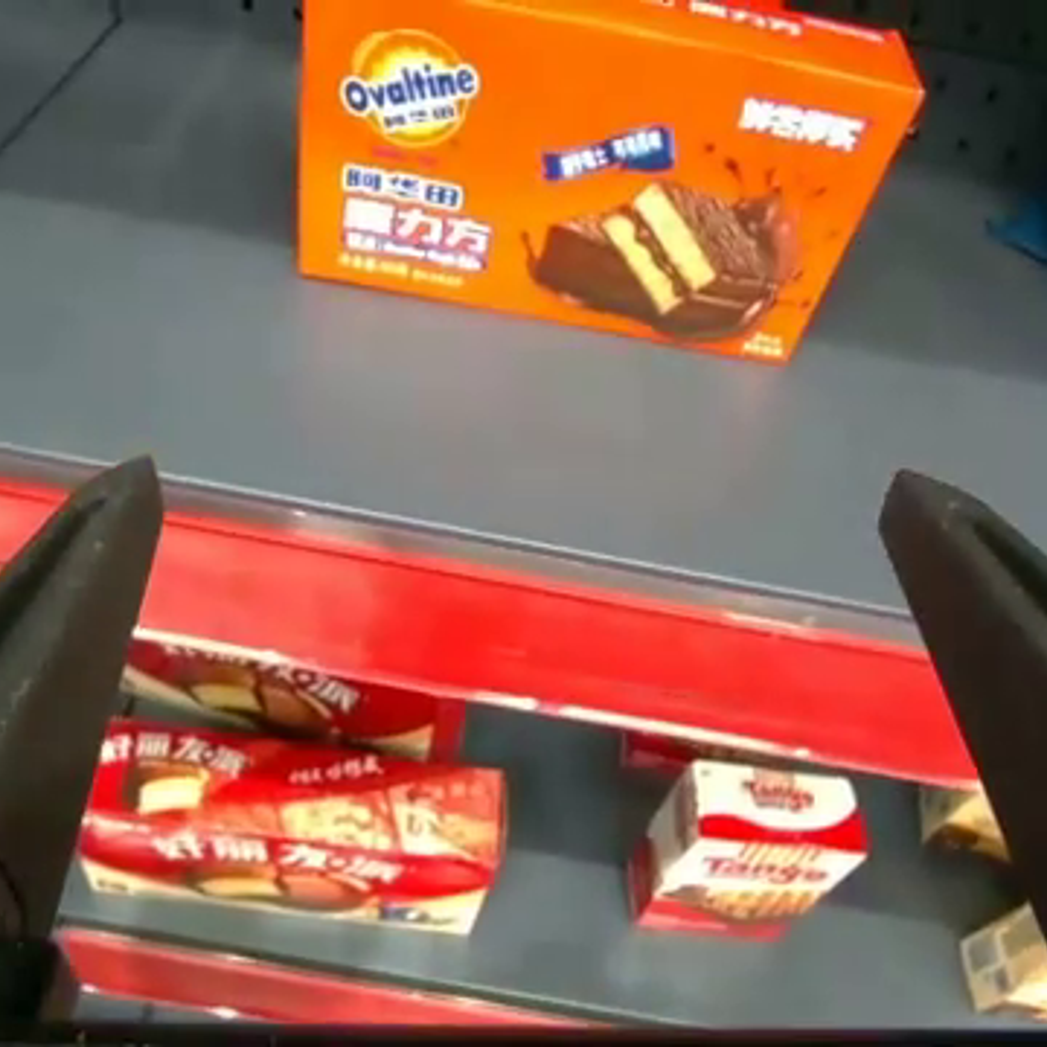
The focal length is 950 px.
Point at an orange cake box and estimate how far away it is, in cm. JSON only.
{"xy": [597, 175], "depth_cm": 29.5}
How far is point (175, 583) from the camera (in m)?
0.272
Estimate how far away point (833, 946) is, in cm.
62.3
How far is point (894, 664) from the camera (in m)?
0.266
